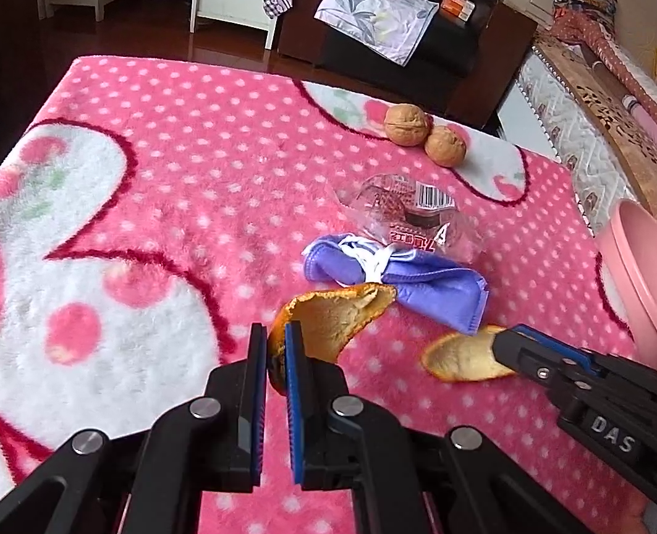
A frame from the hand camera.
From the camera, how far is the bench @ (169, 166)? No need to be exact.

23 cm

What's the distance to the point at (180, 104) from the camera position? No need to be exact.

26 cm

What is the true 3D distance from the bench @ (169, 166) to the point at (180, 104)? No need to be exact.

7 cm

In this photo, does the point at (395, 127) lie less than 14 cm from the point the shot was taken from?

no

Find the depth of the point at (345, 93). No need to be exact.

31 cm

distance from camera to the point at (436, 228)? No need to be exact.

22 cm

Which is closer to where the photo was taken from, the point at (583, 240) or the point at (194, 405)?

the point at (194, 405)

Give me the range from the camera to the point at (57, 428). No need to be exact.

12 cm

